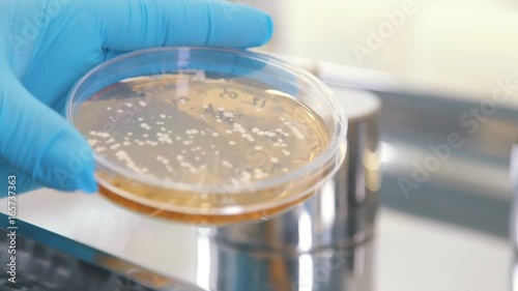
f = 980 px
[INFO] lens-to-petri dish near [207, 133] distance: 32.1 cm.
[INFO] the petri dish near [207, 133] len: 9.1 cm.
